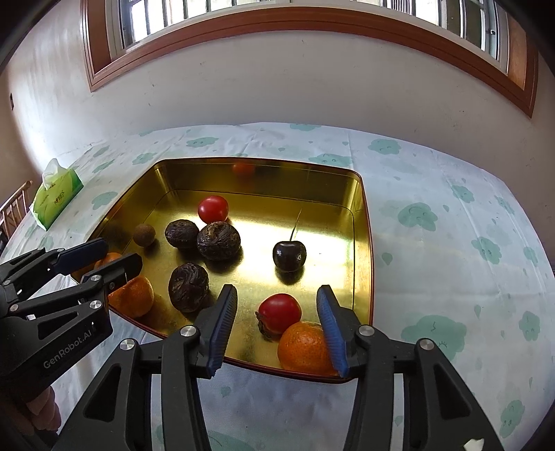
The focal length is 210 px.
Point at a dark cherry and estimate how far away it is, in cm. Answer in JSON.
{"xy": [288, 254], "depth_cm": 16.6}
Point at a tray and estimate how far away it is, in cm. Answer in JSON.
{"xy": [266, 201], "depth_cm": 23.5}
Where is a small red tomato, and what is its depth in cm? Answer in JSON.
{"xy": [212, 209], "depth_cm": 19.8}
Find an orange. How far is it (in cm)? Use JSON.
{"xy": [134, 299], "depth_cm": 13.2}
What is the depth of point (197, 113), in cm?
52.8
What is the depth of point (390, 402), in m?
0.040
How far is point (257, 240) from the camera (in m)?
0.200
